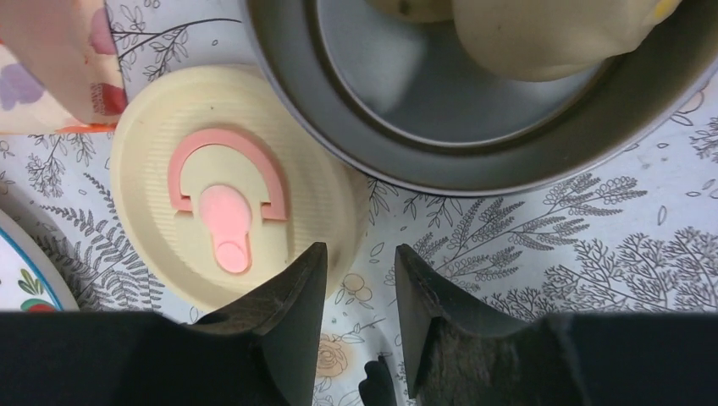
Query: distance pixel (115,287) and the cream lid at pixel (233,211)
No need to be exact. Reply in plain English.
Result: My estimate is 5 inches.
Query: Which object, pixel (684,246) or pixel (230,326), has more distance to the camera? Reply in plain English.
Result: Pixel (684,246) is the farther one.
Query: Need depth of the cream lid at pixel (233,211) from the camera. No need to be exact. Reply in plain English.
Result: The cream lid at pixel (233,211) sits about 6 inches away.
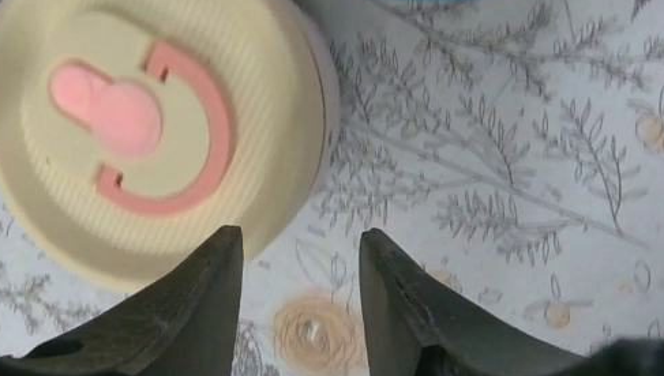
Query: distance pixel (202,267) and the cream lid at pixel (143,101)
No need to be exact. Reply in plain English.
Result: My estimate is 3 inches.
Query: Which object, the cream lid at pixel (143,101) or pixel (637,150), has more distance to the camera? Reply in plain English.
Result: Pixel (637,150) is the farther one.
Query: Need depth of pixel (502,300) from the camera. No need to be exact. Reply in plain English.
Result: Pixel (502,300) sits about 9 inches away.
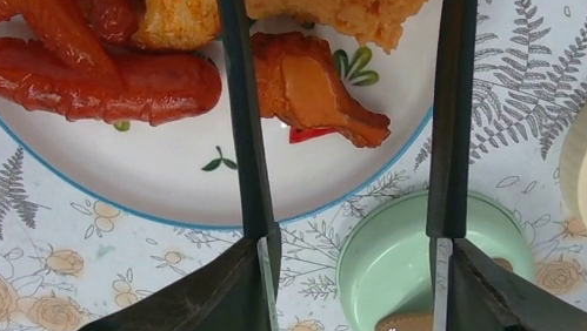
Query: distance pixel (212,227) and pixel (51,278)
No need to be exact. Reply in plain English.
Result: My estimate is 4 inches.
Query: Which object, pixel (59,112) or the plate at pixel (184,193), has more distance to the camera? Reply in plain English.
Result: The plate at pixel (184,193) is the farther one.
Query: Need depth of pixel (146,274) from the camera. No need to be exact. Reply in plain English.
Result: Pixel (146,274) sits about 12 inches away.
